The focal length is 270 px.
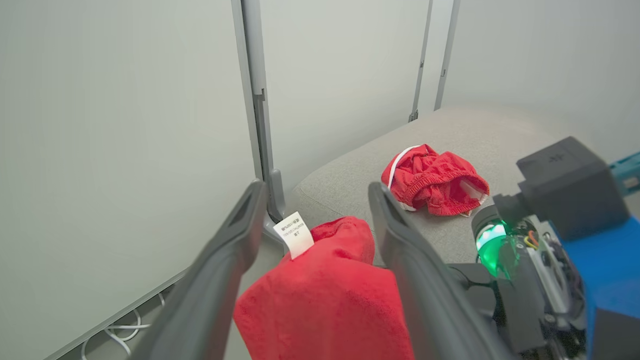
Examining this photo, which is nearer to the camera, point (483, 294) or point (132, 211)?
point (483, 294)

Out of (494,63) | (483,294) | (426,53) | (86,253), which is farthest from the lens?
(426,53)

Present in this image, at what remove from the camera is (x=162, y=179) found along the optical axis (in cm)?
60.6

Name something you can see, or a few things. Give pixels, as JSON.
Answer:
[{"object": "jersey", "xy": [326, 303]}]

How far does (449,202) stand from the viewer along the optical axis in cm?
43.5

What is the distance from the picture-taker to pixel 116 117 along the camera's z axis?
1.641ft

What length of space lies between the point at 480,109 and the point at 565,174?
113.1 centimetres

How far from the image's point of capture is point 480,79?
48.38 inches

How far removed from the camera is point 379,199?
0.088 metres

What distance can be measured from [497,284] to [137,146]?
634 millimetres

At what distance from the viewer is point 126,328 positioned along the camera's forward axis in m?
0.660

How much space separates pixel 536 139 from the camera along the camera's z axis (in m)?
0.711

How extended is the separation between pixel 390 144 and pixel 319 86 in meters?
0.336

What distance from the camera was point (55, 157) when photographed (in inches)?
17.71

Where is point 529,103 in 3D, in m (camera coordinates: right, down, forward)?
(0.935, -0.343, 1.127)

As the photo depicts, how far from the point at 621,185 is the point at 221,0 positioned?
70.6 cm

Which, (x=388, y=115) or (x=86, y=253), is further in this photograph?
(x=388, y=115)

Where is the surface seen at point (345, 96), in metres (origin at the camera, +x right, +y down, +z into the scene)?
(0.098, -0.320, 1.005)
